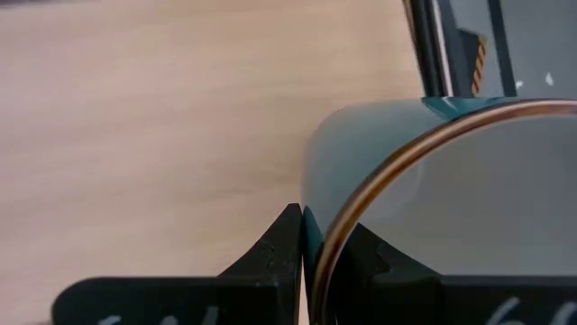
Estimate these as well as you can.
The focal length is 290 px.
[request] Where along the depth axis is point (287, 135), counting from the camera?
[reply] Approximately 20.8 cm.
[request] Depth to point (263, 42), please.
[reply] Looks like 21.0 cm.
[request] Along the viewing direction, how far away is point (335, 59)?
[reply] Looks like 21.8 cm.
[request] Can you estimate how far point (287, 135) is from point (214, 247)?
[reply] Around 9.1 cm.
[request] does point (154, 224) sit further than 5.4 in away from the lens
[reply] Yes
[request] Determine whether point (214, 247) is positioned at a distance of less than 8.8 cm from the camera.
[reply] No
